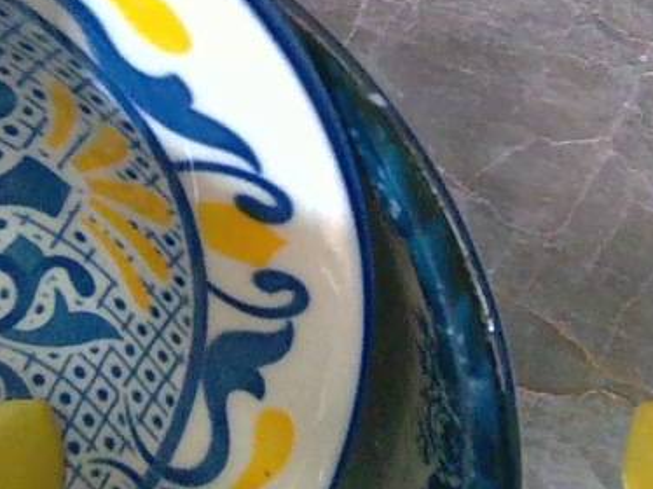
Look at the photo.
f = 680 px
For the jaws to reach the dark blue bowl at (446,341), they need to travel 0.9 cm to the right, 3.1 cm up and 1.8 cm back.
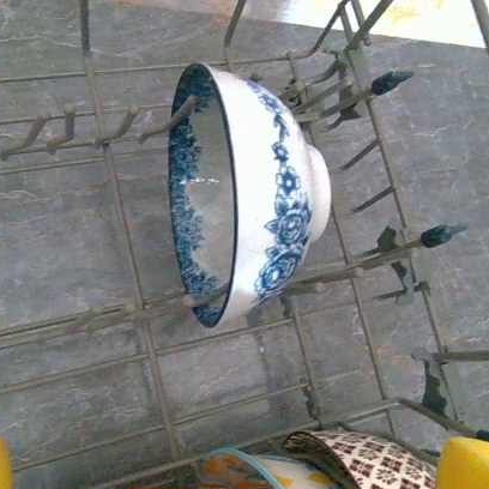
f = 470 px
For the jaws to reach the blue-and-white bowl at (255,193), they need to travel 1.1 cm to the right, 2.9 cm up and 9.2 cm forward.
